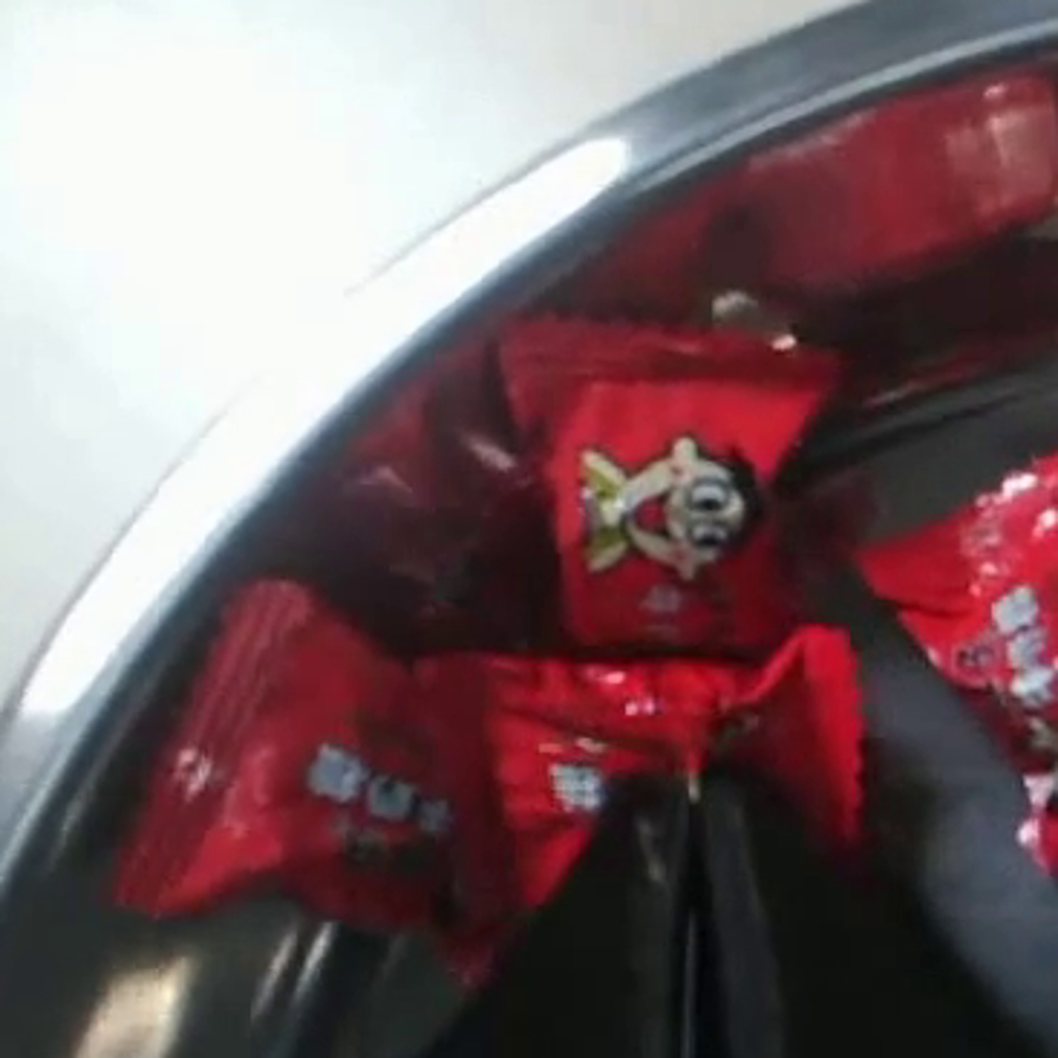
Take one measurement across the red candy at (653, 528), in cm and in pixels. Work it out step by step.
Actual size: about 2.7 cm
Edges: (644, 643), (670, 330)
Size in pixels = sqrt((670 - 644)^2 + (643 - 330)^2) = 314 px
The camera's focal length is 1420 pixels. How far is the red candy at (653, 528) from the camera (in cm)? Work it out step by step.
Distance from the camera = focal length * actual size / size in pixels = 1420 * 2.7 / 314 = 12.2 cm
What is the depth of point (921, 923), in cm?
13.0
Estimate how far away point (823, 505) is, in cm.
13.5
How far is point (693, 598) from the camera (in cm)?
12.2
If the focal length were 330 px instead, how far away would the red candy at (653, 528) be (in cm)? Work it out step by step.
Distance from the camera = focal length * actual size / size in pixels = 330 * 2.7 / 314 = 2.8 cm
